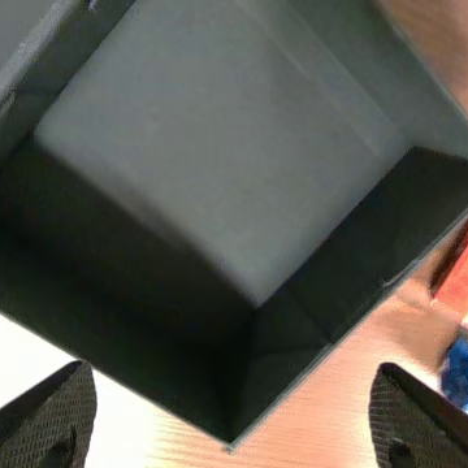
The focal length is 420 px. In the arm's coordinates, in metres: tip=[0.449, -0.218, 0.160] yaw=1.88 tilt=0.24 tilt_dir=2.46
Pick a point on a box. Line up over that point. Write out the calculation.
Box: pixel (181, 170)
Spot straight below the gripper: (170, 202)
Gap right in the picture ~ 0.007 m
Gap up in the picture ~ 0.019 m
Picture right, in the arm's axes = (cos(yaw), sin(yaw)) = (cos(1.88), sin(1.88)) = (-0.304, 0.953)
Picture up, in the arm's axes = (-sin(yaw), cos(yaw)) = (-0.953, -0.304)
Move = gap right * picture right + gap up * picture up = 0.007 * (-0.304, 0.953) + 0.019 * (-0.953, -0.304) = (-0.020, 0.001) m
New position = tip + move = (0.449, -0.218) + (-0.020, 0.001) = (0.429, -0.217) m
Length of the move = sqrt((-0.020)**2 + 0.001**2) = 0.02002 m
Already lined up (within 0.02 m)? 0.02002 >= 0.02, so no
